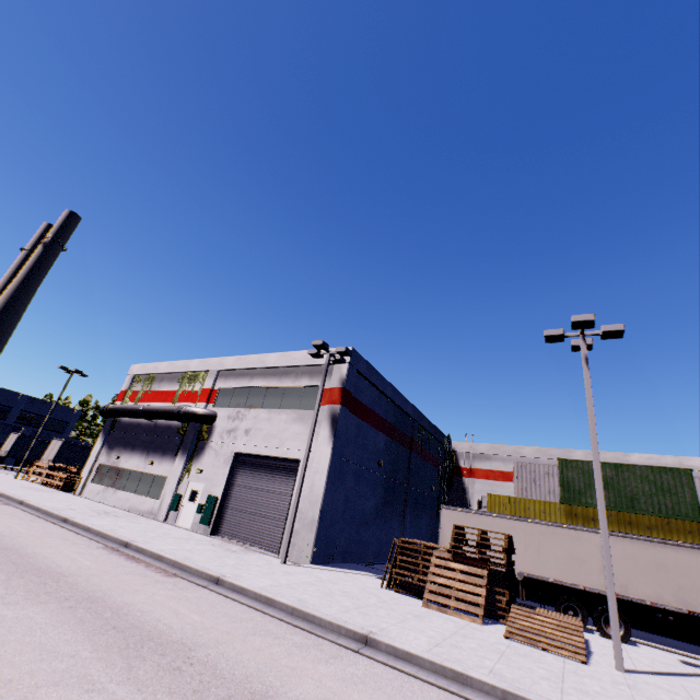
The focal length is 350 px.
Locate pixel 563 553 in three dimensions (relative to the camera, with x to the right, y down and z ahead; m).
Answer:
(10.31, 9.83, 16.88)

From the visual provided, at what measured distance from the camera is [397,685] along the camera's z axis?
6.42 m

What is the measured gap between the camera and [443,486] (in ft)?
111

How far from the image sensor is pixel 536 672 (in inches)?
302

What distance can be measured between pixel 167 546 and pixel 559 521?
21336 millimetres

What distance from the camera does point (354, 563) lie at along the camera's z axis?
60.9ft

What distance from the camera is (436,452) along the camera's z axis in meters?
33.1

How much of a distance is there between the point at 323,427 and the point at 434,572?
8501mm

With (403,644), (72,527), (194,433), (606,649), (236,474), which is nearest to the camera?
(403,644)

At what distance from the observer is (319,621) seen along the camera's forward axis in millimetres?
8531

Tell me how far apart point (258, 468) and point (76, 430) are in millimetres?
75231

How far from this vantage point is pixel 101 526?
49.1ft

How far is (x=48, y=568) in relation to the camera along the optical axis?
9.15m

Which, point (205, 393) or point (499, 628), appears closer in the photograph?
point (499, 628)

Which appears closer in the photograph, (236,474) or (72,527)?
(72,527)

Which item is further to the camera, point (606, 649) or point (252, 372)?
point (252, 372)

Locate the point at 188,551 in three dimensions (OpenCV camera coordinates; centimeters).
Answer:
(-612, 766, 1328)

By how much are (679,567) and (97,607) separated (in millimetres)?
21070

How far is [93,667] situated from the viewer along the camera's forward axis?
5121mm

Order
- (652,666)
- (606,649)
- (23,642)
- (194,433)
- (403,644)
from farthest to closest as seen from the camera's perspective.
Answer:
(194,433), (606,649), (652,666), (403,644), (23,642)

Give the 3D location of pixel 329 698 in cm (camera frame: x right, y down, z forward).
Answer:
(-32, 551, 554)

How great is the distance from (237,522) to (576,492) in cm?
2003

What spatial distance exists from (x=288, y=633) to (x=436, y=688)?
328 centimetres
